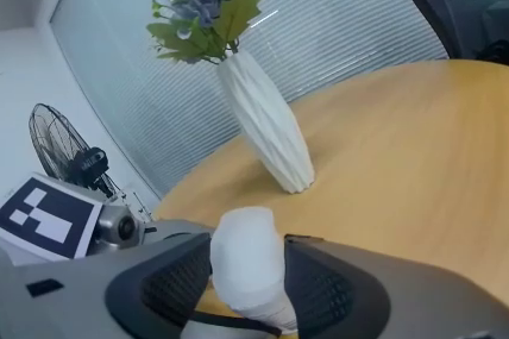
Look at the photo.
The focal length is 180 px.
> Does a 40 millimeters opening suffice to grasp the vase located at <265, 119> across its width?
No.
